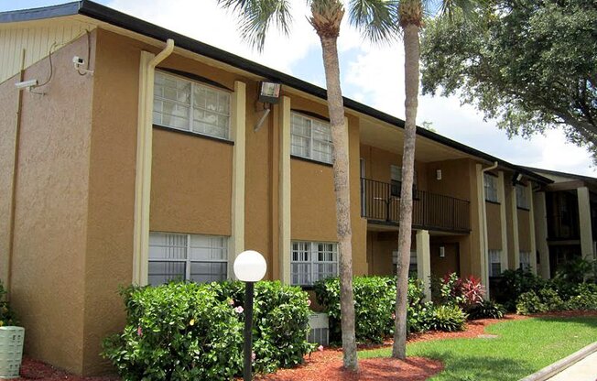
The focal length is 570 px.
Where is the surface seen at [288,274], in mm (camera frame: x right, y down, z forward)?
(-201, 1750, 11812)

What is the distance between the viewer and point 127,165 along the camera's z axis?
30.4 feet

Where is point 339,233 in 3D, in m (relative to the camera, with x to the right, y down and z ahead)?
(0.64, 0.67, 8.84)

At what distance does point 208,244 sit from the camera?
10.5 metres

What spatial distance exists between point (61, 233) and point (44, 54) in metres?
3.59

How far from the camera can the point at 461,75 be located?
65.6 ft

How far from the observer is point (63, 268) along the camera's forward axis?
29.3 feet

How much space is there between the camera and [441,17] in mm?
11328

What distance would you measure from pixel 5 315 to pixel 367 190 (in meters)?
10.4

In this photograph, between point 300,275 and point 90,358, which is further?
point 300,275

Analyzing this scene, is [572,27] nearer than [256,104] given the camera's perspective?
No

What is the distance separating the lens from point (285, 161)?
12.0 meters

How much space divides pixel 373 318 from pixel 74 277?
6147mm

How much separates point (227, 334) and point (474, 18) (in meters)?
7.54

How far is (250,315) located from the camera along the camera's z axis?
5.90m

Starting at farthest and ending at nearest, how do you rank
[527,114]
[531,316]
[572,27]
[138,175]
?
1. [527,114]
2. [531,316]
3. [572,27]
4. [138,175]

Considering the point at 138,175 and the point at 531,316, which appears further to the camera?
the point at 531,316

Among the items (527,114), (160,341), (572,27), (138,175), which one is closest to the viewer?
(160,341)

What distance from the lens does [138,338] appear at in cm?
776

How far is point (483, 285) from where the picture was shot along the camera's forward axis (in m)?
19.3

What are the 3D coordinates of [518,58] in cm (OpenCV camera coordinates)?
(649, -390, 1667)

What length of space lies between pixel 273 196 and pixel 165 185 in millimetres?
2674

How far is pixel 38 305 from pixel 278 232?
4686 mm
